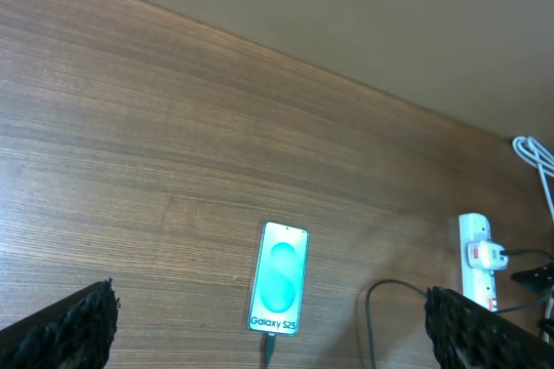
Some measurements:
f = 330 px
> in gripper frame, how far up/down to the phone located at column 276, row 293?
down: 259 mm
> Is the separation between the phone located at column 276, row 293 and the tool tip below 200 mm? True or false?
false
